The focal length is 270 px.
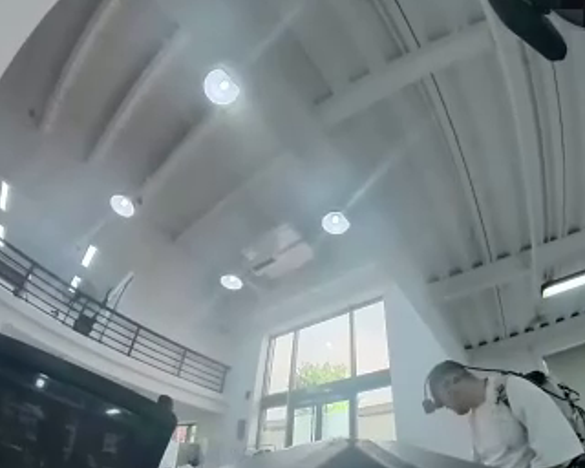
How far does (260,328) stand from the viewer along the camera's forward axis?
21.933 ft

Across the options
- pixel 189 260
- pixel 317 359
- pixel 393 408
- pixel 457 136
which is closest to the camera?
pixel 457 136

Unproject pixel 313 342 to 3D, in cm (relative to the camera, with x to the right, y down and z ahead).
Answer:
(41.6, 244.4, 586.7)

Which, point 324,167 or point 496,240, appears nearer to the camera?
point 324,167

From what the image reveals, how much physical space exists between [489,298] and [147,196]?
6.403 m

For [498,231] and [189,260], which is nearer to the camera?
[498,231]

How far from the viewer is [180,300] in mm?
6445

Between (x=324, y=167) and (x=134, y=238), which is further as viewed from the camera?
(x=134, y=238)

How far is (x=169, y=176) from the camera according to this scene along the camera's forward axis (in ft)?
18.007

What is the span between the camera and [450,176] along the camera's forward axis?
1720 millimetres

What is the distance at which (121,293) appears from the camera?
5.586 meters

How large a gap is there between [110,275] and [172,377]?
8.403ft

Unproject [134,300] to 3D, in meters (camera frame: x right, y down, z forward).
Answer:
(-3.509, 1.300, 5.745)

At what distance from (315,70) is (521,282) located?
9.046 feet

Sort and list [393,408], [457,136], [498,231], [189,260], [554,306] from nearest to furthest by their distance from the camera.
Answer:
[457,136] → [498,231] → [554,306] → [393,408] → [189,260]

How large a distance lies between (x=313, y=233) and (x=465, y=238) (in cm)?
364.0

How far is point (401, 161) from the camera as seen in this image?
172.6 centimetres

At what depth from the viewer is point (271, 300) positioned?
6.620 metres

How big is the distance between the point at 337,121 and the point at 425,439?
13.468 ft

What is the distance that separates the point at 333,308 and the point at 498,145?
4984 mm

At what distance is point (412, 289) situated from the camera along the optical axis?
2.206 m

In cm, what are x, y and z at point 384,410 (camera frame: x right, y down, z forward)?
(148.8, 299.2, 382.5)

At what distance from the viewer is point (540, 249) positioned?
1.853 metres
